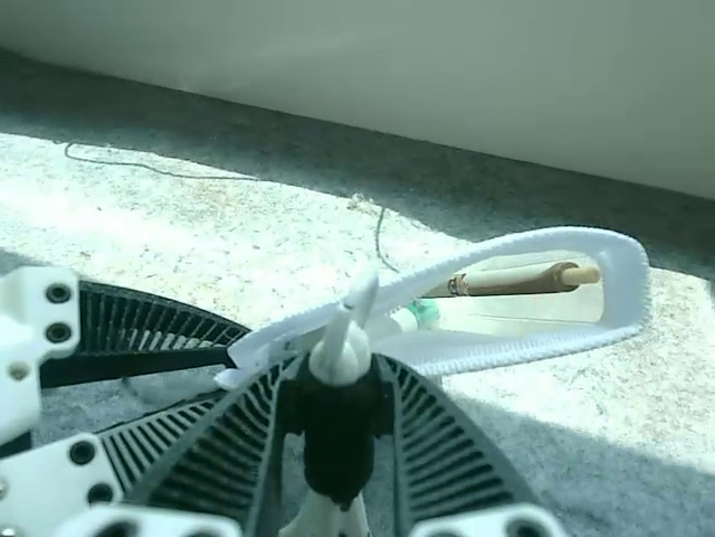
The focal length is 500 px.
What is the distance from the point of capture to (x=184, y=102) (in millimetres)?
553

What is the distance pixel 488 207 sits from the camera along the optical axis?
1.445ft

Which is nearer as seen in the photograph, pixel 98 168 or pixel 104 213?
pixel 104 213

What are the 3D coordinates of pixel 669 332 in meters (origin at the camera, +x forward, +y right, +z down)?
(0.349, 0.206, 0.044)

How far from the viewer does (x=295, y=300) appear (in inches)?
13.93

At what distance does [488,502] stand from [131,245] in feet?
1.220

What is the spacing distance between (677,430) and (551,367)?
7.6cm

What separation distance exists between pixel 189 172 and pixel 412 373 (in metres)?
0.400

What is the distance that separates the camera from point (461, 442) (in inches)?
3.63

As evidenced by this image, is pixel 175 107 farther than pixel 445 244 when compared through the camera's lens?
Yes

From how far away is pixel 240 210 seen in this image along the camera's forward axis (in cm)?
42.4

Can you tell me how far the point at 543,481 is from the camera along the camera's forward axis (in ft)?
0.882

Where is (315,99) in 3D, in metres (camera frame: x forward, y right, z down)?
(0.525, -0.058, -0.177)

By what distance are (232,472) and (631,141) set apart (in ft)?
1.553

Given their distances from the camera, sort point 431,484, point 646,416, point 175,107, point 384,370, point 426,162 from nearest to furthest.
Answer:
point 431,484
point 384,370
point 646,416
point 426,162
point 175,107

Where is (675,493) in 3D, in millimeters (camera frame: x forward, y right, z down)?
(267, 162, 119)

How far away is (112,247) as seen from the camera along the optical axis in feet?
1.262

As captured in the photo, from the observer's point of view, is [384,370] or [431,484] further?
[384,370]

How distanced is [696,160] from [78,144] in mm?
570

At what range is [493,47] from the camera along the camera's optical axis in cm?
43.6

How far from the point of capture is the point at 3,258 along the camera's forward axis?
371mm

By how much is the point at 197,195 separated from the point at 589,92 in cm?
35.0

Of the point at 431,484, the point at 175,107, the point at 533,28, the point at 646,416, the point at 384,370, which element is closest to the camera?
the point at 431,484
